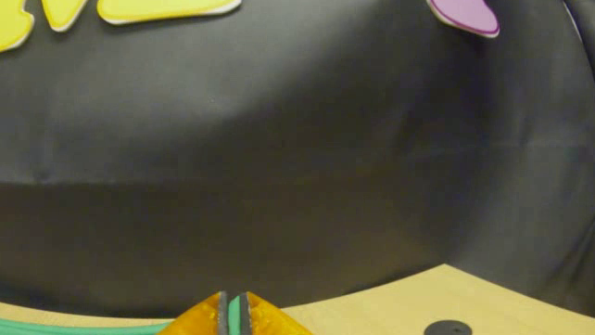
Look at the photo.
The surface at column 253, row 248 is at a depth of 27 cm.
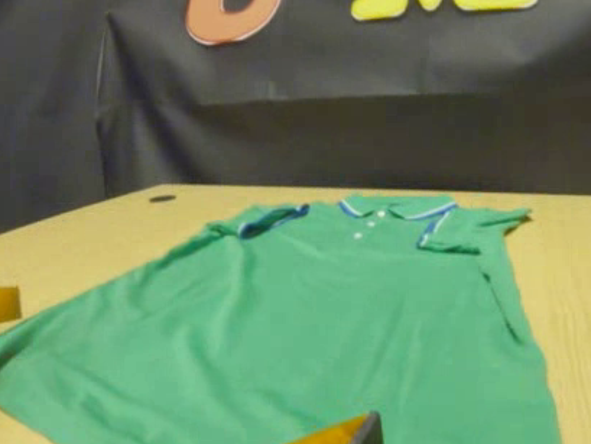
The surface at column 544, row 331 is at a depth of 29 cm.
